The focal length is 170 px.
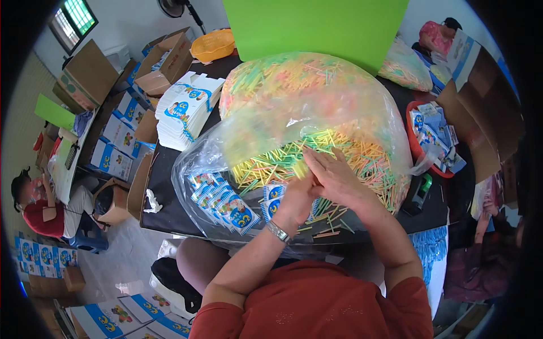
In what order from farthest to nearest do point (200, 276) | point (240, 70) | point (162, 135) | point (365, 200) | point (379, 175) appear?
point (162, 135) > point (240, 70) > point (379, 175) > point (200, 276) > point (365, 200)

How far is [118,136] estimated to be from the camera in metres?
1.047

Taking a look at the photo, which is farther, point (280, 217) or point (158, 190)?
point (158, 190)

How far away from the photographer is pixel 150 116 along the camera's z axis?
2.757 ft

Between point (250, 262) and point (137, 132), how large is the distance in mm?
1052

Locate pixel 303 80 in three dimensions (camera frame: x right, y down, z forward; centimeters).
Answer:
(10.8, -26.1, 42.2)

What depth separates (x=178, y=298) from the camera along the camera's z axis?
53.4cm

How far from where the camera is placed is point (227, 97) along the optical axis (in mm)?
465

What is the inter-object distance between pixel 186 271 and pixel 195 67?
86.3 cm

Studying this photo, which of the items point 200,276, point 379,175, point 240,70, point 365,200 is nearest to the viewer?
point 365,200

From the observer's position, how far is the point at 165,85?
79.7 centimetres

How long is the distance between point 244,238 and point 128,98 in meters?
1.531

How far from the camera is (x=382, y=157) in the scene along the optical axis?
0.414 metres

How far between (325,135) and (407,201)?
0.322 m

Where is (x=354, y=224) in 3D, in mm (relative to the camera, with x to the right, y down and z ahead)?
(239, 132, 405)

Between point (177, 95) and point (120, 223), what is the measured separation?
1221mm

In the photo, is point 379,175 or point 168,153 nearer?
point 379,175

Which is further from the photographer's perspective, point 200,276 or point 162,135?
point 162,135

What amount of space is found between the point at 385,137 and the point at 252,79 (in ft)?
1.341

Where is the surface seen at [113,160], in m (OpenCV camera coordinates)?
(-1.263, -0.123, 1.026)

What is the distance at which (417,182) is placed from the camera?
0.366m

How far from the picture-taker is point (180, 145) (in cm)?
52.0

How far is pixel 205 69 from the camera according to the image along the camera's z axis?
67.4 cm
